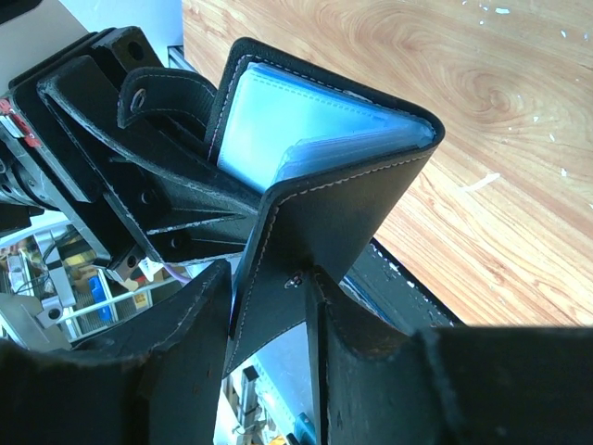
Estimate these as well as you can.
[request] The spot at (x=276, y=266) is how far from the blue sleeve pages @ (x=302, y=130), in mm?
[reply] ~44 mm.
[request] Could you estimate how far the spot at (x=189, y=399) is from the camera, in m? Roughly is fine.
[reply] ~0.09 m.
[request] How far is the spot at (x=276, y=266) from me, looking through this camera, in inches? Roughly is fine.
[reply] ~5 in.
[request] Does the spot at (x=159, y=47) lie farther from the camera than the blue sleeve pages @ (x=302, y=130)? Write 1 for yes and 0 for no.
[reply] 1
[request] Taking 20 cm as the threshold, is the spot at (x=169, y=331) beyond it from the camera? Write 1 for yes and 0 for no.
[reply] 0
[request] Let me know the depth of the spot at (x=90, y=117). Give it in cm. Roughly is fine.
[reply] ~14 cm.
